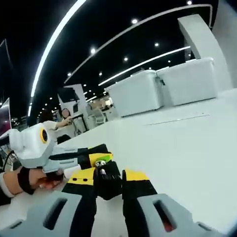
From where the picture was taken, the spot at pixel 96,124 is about 131.3 inches away.
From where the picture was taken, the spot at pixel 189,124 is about 10.7 inches away.
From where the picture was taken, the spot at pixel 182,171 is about 4.7 inches away.
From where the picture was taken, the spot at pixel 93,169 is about 3.9 inches away.
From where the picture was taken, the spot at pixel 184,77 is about 19.3 inches away.
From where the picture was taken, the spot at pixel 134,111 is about 31.5 inches away.
